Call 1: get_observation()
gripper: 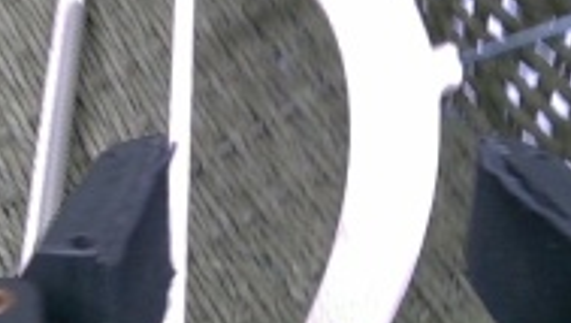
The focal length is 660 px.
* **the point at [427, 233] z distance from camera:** 21 cm
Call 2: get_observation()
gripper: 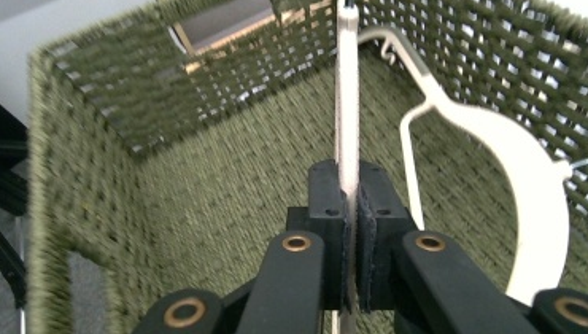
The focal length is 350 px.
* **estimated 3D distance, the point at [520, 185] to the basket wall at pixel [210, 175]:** 23 cm
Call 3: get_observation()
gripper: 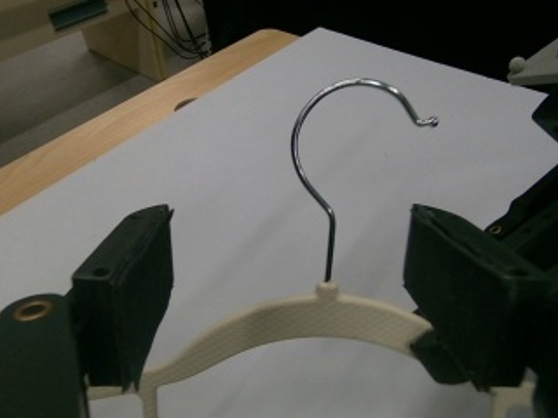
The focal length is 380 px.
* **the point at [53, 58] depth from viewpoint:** 180 cm
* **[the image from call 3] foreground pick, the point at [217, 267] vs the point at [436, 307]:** The point at [436, 307]
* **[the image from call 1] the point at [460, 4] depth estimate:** 19 cm
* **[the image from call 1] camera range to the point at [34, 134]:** 22 cm
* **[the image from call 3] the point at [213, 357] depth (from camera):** 16 cm
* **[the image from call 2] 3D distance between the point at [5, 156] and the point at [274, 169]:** 117 cm
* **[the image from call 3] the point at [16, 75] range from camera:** 169 cm
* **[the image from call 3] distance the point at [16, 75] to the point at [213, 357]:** 207 cm
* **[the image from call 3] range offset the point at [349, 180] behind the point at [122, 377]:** 28 cm
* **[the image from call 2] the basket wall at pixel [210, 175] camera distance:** 29 cm
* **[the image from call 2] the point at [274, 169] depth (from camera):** 28 cm
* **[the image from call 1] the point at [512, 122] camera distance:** 21 cm
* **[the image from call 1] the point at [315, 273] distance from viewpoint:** 20 cm
